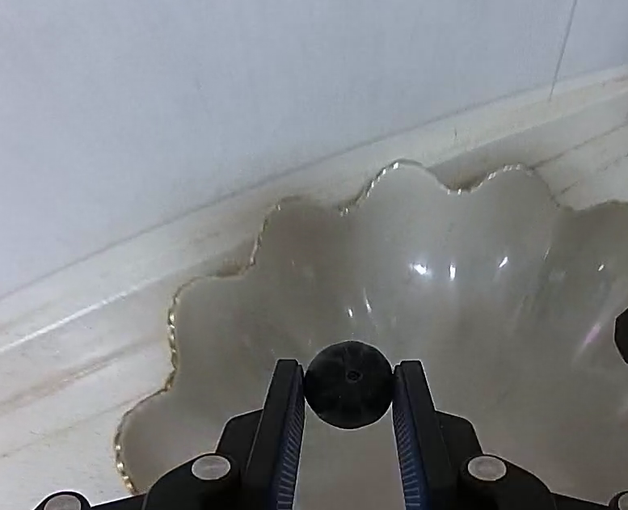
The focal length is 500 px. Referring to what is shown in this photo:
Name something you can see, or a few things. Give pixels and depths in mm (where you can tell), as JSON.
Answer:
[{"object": "round black fruit", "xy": [348, 385], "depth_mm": 117}, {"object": "wavy glass bowl", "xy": [457, 217]}]

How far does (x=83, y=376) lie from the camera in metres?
0.254

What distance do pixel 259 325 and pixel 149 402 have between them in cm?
6.3

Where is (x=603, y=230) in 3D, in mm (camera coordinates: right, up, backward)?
(150, 12, -226)

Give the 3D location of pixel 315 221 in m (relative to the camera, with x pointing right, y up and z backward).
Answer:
(0.001, 0.016, -0.233)

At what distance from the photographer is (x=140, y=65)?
0.175 meters

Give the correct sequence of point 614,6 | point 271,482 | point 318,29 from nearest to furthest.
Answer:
point 271,482 < point 318,29 < point 614,6

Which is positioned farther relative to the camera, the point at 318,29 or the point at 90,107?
the point at 318,29

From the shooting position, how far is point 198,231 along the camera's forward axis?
24.9 centimetres

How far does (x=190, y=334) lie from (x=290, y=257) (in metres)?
0.060

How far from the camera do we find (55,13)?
14.3cm

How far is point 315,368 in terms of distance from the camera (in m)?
0.121

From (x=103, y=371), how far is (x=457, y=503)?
0.772ft

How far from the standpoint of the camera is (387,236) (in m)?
0.244

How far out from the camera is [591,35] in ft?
0.966

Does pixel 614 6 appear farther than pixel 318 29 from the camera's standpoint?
Yes

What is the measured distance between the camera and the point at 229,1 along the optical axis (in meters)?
0.174

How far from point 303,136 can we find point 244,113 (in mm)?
38
